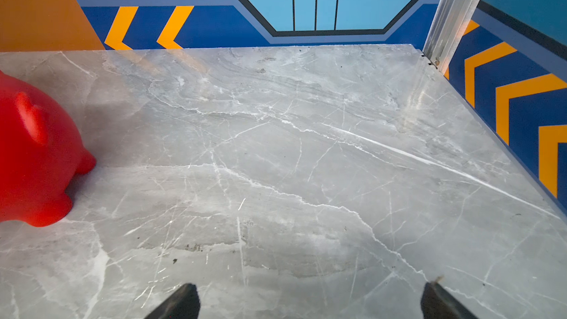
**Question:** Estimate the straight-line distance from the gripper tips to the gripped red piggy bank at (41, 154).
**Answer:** 8.2 in.

